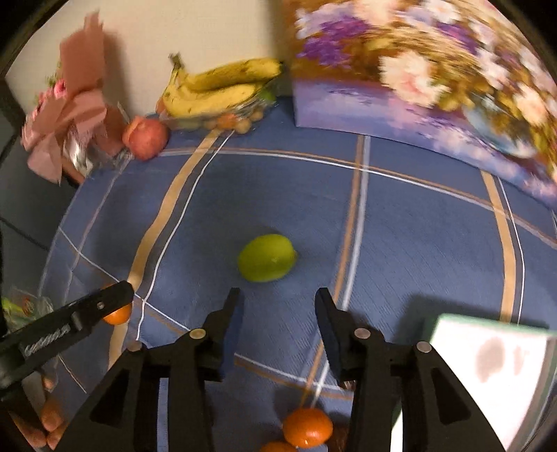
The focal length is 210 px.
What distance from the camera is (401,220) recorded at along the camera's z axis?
182 millimetres

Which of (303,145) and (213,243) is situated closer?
(213,243)

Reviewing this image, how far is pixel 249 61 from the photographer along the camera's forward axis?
21.4cm

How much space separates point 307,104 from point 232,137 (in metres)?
0.12

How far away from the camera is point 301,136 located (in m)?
0.26

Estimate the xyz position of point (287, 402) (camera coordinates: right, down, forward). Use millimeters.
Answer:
(8, 132, 136)

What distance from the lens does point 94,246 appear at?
0.25 metres

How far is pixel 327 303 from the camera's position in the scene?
3.81 inches

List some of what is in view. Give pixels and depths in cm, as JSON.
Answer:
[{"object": "green fruit", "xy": [267, 257], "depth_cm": 15.9}]

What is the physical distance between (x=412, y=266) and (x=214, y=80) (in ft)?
1.14

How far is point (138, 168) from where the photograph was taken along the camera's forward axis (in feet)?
1.02

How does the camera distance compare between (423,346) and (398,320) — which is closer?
(423,346)

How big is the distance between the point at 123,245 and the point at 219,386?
217mm

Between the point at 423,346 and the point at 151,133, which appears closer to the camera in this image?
the point at 423,346

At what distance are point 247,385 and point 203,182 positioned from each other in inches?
9.07

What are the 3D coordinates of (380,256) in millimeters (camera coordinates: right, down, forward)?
(91, 15, 173)

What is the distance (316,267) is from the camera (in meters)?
0.18

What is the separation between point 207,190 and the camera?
24.3 centimetres
